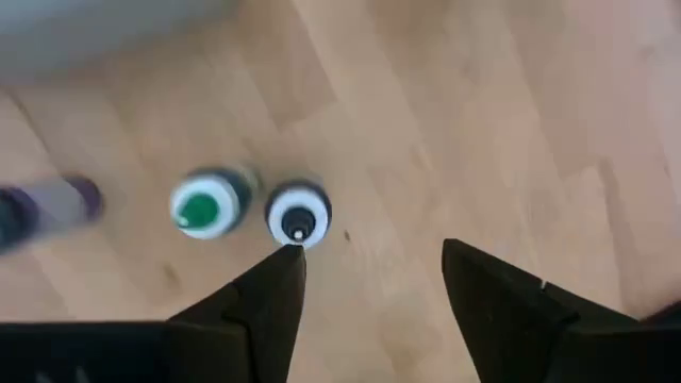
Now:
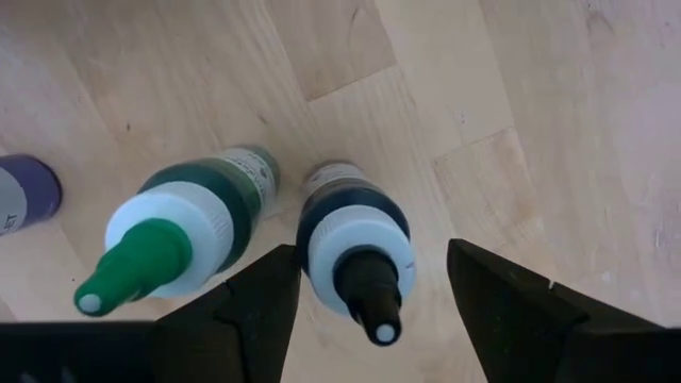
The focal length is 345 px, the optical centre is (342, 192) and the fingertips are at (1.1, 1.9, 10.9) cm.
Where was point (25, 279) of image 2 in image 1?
[73, 268]
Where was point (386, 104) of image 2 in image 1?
[334, 131]
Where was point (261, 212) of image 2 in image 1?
[251, 203]
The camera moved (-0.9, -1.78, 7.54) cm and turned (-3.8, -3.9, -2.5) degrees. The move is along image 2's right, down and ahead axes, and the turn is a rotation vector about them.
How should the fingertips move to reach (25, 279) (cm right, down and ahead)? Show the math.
Same point in image 1: (73, 268)
Lens distortion: small
With the camera's turn undone = (73, 268) rotated by (3.8, 3.9, 2.5) degrees = (109, 231)
Parallax in x = 109 − 25 = 84 px
Pixels from centre = 109 − 342 = -233 px
Depth = (focal length × move right − pixels from centre × move ahead) ÷ parallax = (345 × (-0.9) − (-233) × 7.54) ÷ 84 = (-310.5 − (-1756.82)) ÷ 84 = 1446.32 ÷ 84 = 17.2 cm
Right of the camera ≈ -16.0 cm
Down from the camera ≈ 4.4 cm
From the fingertips = (right, down, depth) − fingertips = (-16.0, 4.4, 17.2) − (1.1, 1.9, 10.9) = (-17.1, 2.5, 6.3) cm
If I closed now, would that point be between the fingertips? no
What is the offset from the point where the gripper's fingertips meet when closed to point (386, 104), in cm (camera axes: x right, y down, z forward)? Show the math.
Same point in image 1: (334, 131)
Lens distortion: small
With the camera's turn undone = (334, 131) rotated by (3.8, 3.9, 2.5) degrees = (361, 107)
Parallax in x = 361 − 386 = -25 px
Pixels from centre = 361 − 342 = 19 px
Depth = (focal length × move right − pixels from centre × move ahead) ÷ parallax = (345 × (-0.9) − 19 × 7.54) ÷ (-25) = (-310.5 − 143.26) ÷ (-25) = -453.76 ÷ (-25) = 18.2 cm
Right of the camera = (x − centre x) × depth ÷ focal length = (386 − 342) × 18.2 ÷ 345 = 2.3 cm
Down from the camera = (y − centre y) × depth ÷ focal length = (104 − 192) × 18.2 ÷ 345 = -4.6 cm
From the fingertips = (right, down, depth) − fingertips = (2.3, -4.6, 18.2) − (1.1, 1.9, 10.9) = (1.2, -6.5, 7.3) cm
If I closed now, would that point be between the fingertips? no
